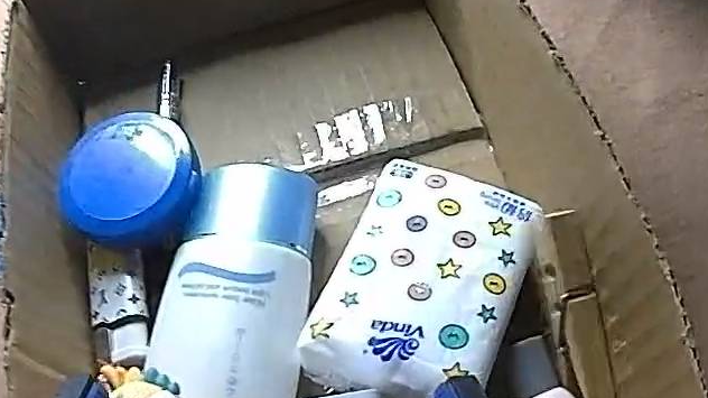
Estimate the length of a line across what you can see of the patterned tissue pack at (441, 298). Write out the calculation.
Physical size ~ 5.2 cm
Edge pixels: (337, 258), (505, 323)
Size in pixels = sqrt((505 - 337)**2 + (323 - 258)**2) = 180 px
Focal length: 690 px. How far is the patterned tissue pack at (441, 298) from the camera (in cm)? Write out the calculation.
Distance = focal length * physical size / size in pixels = 690 * 5.2 / 180 = 19.9 cm
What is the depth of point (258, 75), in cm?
27.6
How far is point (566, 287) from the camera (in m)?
0.186
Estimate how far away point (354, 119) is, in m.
0.258
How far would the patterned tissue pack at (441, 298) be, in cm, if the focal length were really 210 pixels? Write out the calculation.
Distance = focal length * physical size / size in pixels = 210 * 5.2 / 180 = 6.1 cm
